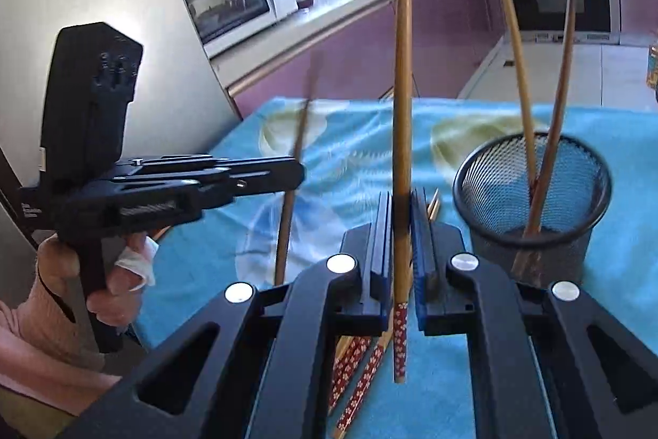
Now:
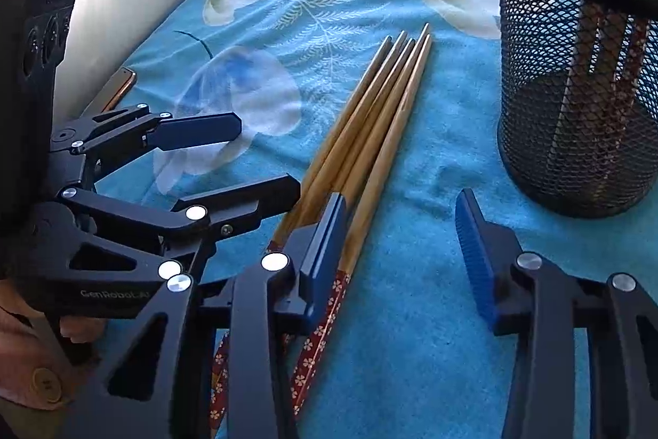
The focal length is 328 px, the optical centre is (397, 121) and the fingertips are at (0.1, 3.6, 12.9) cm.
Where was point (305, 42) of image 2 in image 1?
[352, 196]
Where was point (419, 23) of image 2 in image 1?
[432, 188]
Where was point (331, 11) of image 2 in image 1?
[369, 170]
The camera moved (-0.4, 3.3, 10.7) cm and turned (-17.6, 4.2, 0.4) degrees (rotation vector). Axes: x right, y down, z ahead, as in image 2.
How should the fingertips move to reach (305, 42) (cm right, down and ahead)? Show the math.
Match in image 1: (352, 196)
Lens distortion: too large to triangulate
Estimated depth ≈ 23.3 cm
Right of the camera ≈ -6.9 cm
Down from the camera ≈ -5.8 cm
From the fingertips = (right, down, depth) − fingertips = (-6.9, -5.8, 23.3) − (0.1, 3.6, 12.9) = (-7.0, -9.4, 10.4) cm
If I closed now, would that point be between the fingertips? no
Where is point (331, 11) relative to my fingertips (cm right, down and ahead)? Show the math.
Match in image 1: (369, 170)
Lens distortion: too large to triangulate
Estimated depth ≈ 25.6 cm
Right of the camera ≈ -5.4 cm
Down from the camera ≈ -9.0 cm
From the fingertips = (right, down, depth) − fingertips = (-5.4, -9.0, 25.6) − (0.1, 3.6, 12.9) = (-5.5, -12.6, 12.7) cm
If I closed now, would that point be between the fingertips? no
